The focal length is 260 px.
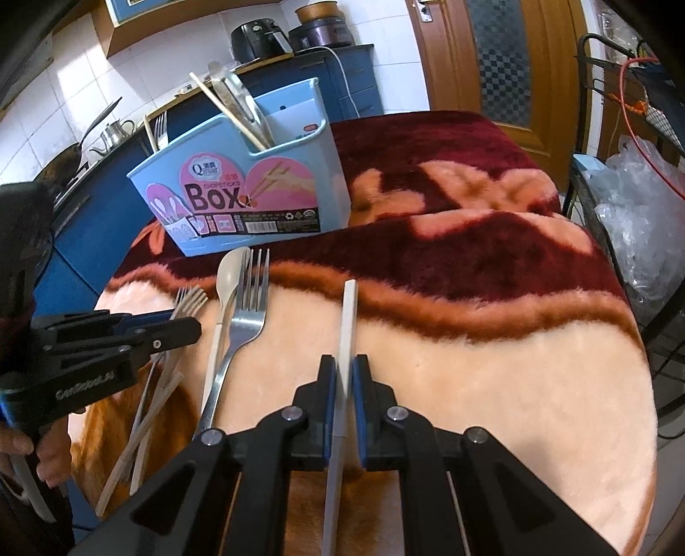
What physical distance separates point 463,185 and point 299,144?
0.473 ft

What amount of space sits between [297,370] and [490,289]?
0.371 feet

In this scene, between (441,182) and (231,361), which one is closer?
(231,361)

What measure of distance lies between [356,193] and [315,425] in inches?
8.16

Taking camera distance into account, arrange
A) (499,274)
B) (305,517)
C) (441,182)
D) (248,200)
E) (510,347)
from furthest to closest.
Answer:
1. (441,182)
2. (248,200)
3. (499,274)
4. (510,347)
5. (305,517)

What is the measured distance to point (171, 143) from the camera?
0.137 meters

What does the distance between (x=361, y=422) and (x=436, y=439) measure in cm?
2.5

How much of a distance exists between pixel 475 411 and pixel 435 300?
2.44 inches

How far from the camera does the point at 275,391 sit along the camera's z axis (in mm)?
127

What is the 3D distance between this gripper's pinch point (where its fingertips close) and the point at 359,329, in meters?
0.022

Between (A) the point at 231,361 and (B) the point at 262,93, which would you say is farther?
(B) the point at 262,93

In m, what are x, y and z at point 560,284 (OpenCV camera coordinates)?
(0.128, -0.008, 0.116)

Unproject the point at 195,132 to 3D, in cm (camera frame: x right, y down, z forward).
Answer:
(-10.1, -11.2, 13.1)

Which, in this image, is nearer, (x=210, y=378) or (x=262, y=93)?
(x=210, y=378)

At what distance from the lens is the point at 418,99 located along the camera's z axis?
1091 millimetres

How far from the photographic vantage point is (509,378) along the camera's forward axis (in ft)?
0.323

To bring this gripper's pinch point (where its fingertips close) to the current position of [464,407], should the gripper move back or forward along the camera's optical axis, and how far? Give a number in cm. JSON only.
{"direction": "back", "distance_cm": 3.1}

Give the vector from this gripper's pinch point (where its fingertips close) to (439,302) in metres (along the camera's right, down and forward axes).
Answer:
(0.050, -0.034, 0.004)

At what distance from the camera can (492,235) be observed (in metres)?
0.150

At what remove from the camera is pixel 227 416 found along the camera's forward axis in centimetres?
12.4

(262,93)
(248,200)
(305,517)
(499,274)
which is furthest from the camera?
(262,93)

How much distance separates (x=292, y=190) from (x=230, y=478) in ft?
0.553

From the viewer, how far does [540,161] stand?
902 mm

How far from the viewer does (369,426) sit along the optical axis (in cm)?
7.4

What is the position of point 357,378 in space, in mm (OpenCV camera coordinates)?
(6, 32, 100)

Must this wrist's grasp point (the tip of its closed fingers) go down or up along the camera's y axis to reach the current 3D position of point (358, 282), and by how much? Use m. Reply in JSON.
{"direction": "up", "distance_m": 0.045}

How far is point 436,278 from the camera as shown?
0.468 feet
